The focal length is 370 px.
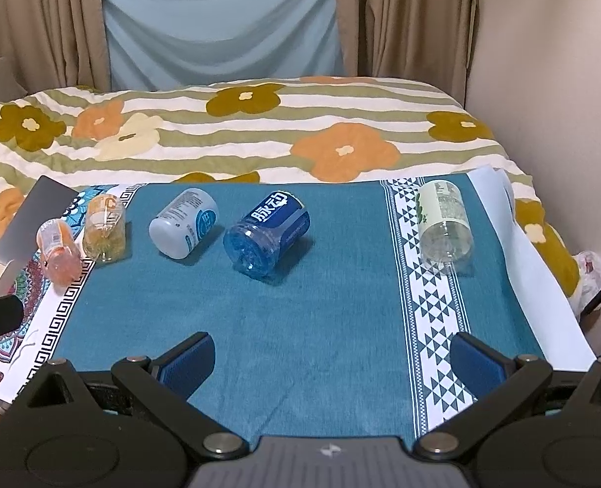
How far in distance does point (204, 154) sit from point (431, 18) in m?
0.99

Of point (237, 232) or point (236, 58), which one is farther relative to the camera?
point (236, 58)

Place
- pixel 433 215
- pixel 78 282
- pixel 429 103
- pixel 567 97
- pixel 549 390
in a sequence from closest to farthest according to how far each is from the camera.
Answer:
pixel 549 390, pixel 433 215, pixel 78 282, pixel 567 97, pixel 429 103

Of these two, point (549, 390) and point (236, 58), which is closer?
point (549, 390)

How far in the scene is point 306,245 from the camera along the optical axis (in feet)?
1.43

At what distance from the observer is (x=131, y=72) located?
1474 millimetres

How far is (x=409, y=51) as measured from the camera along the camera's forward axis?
1.25 meters

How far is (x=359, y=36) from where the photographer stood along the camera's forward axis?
1.28 meters

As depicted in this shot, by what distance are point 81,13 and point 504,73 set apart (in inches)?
66.11

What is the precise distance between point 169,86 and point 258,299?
151.6cm

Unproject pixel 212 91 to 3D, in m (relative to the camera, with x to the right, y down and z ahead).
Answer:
(-0.316, -0.537, 1.201)

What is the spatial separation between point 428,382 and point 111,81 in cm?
182.9

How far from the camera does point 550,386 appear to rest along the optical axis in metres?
0.07

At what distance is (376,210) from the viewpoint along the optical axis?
0.47m

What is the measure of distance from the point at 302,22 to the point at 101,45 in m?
0.91

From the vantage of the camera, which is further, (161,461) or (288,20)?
(288,20)

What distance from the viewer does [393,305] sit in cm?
36.6

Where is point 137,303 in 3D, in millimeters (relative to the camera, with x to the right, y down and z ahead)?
(-185, 65, 384)

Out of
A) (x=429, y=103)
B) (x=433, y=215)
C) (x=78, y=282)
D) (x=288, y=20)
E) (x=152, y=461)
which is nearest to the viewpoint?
(x=152, y=461)

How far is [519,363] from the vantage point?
3.29 inches

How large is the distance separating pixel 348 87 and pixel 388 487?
4.039 feet

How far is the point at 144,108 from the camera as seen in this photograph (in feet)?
3.79

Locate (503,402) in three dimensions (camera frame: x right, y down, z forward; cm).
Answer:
(4.2, 3.3, 6.3)
